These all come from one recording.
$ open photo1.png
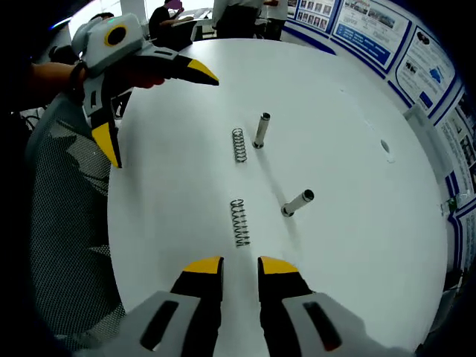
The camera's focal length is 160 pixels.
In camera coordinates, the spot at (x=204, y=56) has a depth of 13.7 inches.
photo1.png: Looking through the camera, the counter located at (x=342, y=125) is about 10.3 inches away.
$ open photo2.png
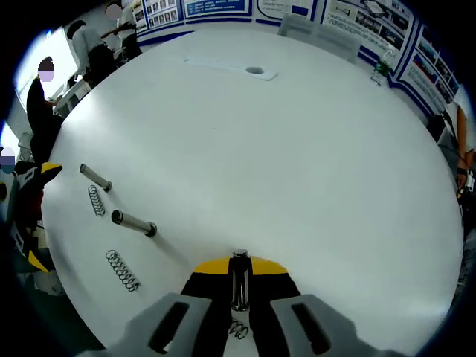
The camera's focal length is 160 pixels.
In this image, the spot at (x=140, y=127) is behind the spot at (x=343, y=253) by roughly 2.9 inches.
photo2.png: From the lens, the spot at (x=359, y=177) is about 6.9 inches away.
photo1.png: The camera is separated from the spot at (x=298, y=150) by 8.7 inches.
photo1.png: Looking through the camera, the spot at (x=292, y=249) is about 6.4 inches away.
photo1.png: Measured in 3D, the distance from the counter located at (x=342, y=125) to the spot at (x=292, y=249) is 10.6 inches.
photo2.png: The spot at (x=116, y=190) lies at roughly 6.4 inches from the camera.
